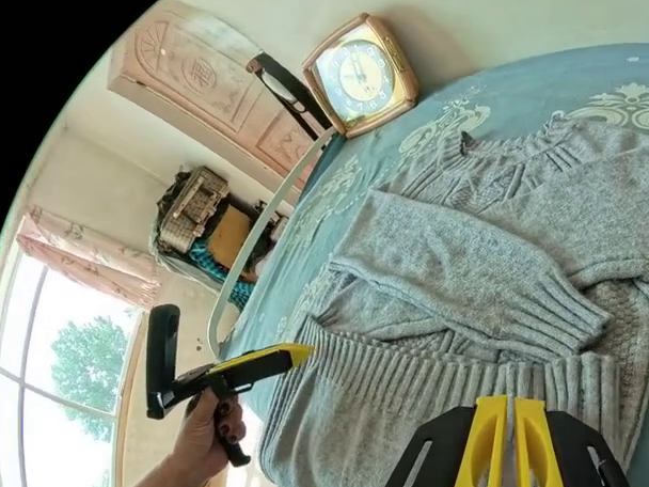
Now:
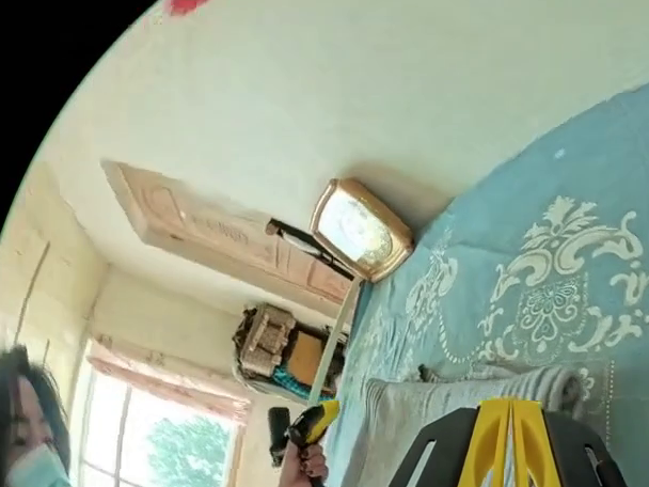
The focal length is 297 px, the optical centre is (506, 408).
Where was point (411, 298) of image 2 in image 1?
[410, 140]
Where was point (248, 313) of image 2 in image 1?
[180, 176]
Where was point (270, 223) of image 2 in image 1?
[255, 59]
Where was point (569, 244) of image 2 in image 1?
[647, 112]
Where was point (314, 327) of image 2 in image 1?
[246, 202]
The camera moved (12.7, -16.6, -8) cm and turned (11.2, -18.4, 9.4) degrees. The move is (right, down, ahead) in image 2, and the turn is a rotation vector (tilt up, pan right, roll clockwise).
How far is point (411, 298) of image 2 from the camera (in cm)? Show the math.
In image 1: (410, 140)
Lens distortion: too large to triangulate
Depth ≈ 69.8 cm
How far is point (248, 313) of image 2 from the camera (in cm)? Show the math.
In image 1: (180, 176)
Lens distortion: too large to triangulate
Depth ≈ 170.2 cm
